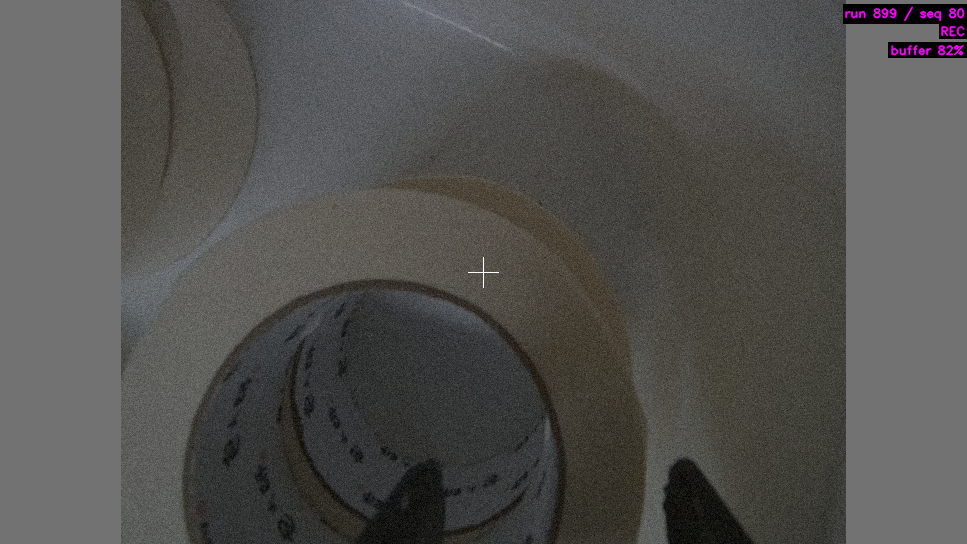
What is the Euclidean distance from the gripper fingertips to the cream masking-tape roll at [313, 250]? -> 2.6 in
